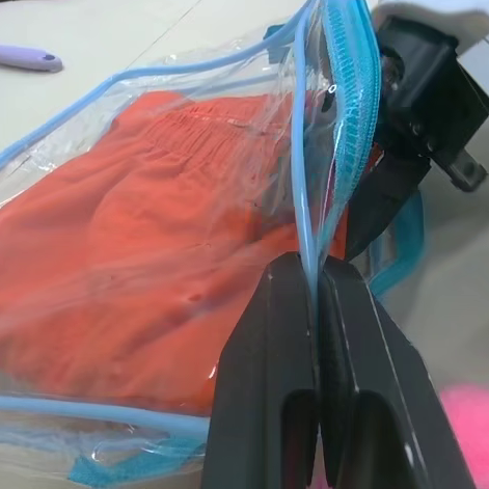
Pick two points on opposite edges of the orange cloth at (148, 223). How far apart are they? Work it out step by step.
Actual size ≈ 13.3 cm
Edges: (56, 394), (216, 98)
Size in pixels = √((216 − 56)² + (394 − 98)²) = 336 px
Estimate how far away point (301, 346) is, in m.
0.064
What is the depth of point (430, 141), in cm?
14.6
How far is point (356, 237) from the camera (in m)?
0.156
